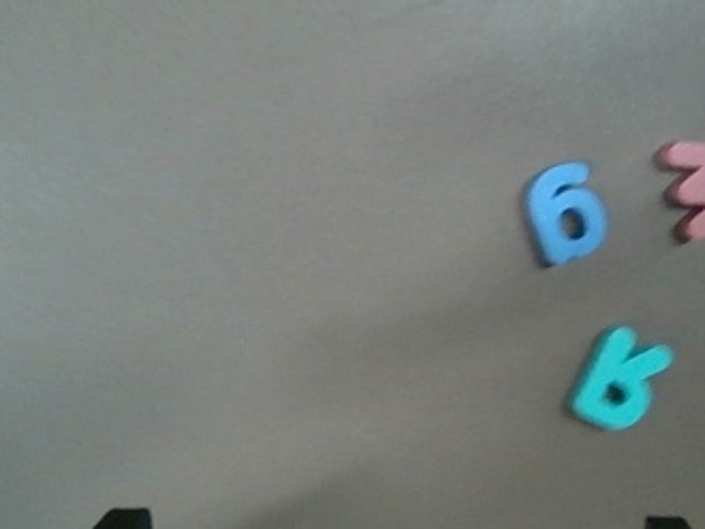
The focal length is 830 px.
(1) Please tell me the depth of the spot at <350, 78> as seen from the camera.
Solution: ~27.8 cm
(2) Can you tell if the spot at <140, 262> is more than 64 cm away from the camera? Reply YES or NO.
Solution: NO
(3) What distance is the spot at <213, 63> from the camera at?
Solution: ~27.4 cm
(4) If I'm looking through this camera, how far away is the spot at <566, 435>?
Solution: ~29.9 cm
